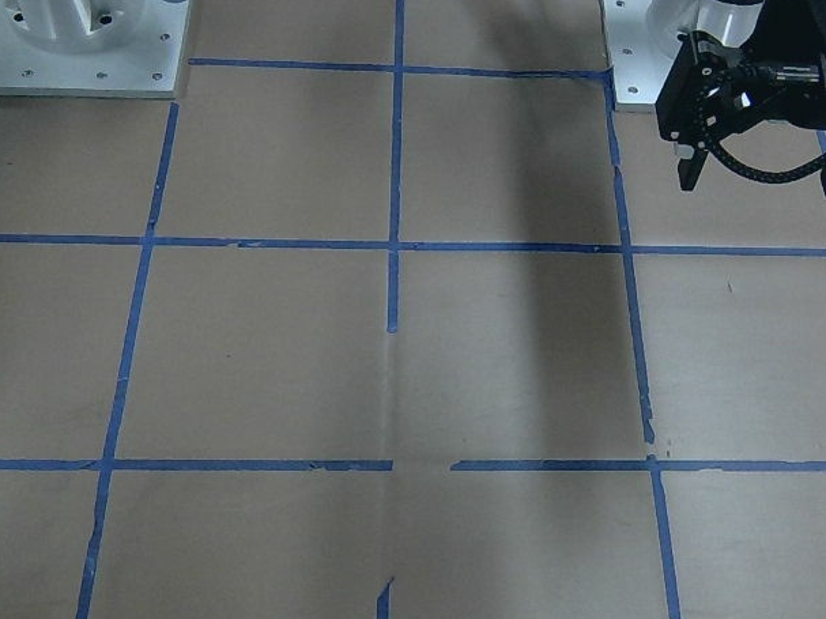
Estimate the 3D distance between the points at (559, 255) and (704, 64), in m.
0.47
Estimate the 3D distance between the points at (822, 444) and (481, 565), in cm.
33.8
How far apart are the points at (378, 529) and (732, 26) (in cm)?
67.1
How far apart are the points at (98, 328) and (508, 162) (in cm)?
45.4
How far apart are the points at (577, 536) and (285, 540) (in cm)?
25.3
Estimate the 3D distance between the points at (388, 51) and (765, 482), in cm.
63.2
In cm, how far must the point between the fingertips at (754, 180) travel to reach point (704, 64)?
11.8
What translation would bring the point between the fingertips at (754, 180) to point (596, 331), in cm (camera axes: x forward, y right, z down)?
33.4, -5.4, 9.8
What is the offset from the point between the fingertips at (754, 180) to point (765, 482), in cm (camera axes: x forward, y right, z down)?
26.2, 9.0, 23.5
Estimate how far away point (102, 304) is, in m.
0.92
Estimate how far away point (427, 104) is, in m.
1.07
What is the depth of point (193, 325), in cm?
91.0
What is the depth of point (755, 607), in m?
0.80
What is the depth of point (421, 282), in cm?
94.9
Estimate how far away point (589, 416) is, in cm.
88.4
